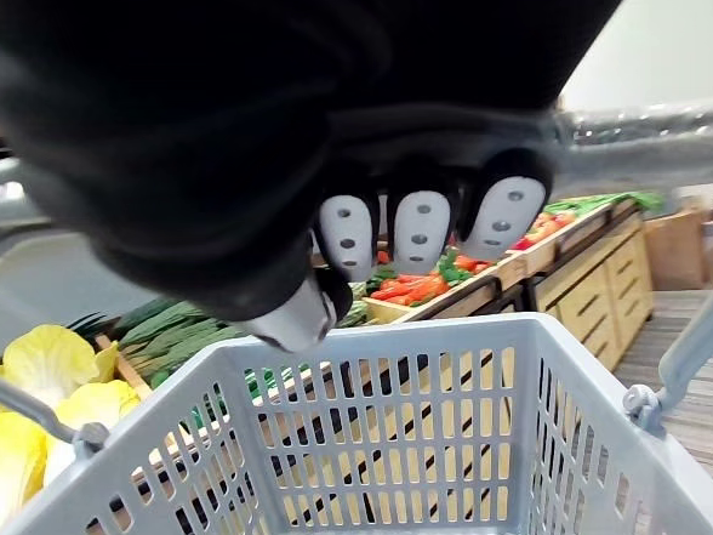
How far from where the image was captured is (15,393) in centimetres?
13.0

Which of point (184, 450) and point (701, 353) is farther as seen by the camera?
point (184, 450)

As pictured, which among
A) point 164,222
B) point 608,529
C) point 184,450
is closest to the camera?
point 164,222

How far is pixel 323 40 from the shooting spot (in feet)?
0.178

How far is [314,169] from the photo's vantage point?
0.065m

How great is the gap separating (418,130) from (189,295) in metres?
0.054

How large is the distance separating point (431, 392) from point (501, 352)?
0.067 meters

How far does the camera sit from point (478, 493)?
29.4 cm

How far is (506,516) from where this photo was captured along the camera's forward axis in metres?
0.299

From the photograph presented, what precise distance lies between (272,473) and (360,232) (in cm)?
29.7

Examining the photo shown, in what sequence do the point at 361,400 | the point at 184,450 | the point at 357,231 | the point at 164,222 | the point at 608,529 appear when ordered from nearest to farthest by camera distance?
the point at 164,222 < the point at 357,231 < the point at 608,529 < the point at 184,450 < the point at 361,400

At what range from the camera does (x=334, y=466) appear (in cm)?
29.9

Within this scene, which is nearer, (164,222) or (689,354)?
(164,222)

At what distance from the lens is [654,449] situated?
0.110 meters

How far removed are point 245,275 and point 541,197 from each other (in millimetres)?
61

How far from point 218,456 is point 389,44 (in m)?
0.274

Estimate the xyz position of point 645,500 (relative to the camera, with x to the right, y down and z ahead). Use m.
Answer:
(0.089, 0.072, 0.109)

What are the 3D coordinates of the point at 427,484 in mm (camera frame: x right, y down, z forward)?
(59, 182, 299)

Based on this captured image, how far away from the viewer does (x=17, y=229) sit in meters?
0.070

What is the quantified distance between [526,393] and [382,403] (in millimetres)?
112

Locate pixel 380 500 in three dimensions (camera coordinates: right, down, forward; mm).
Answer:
(20, 201, 307)

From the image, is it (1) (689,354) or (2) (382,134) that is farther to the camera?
(1) (689,354)

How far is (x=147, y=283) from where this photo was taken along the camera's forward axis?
0.066 m
